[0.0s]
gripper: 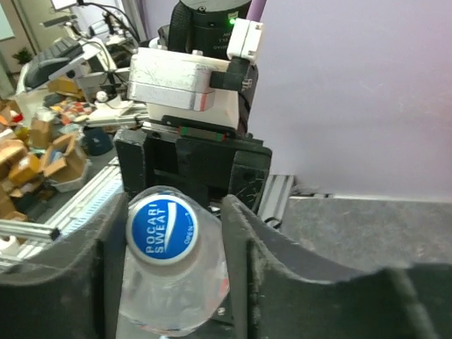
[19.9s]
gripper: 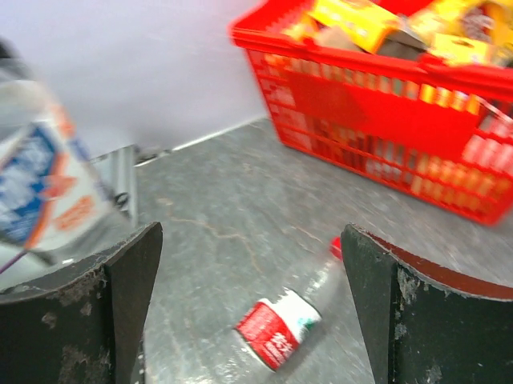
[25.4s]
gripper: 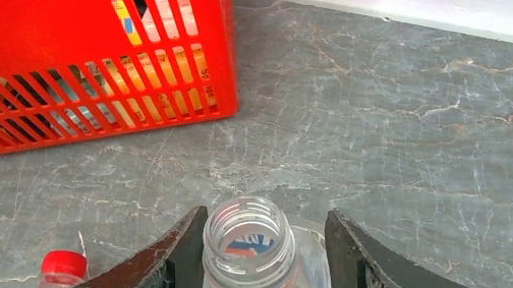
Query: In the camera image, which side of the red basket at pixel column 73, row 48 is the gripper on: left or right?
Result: Right.
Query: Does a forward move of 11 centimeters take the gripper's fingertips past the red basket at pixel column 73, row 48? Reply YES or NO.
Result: NO.
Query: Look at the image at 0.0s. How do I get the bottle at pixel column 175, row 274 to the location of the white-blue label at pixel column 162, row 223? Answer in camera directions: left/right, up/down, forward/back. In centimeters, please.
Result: 0.5 centimeters to the left, 2.0 centimeters up and 0.3 centimeters back.
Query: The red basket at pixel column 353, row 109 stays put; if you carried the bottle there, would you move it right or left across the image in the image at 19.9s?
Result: Right.
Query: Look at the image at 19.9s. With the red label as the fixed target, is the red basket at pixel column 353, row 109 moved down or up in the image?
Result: Down.
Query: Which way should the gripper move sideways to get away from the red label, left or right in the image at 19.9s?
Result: Left.
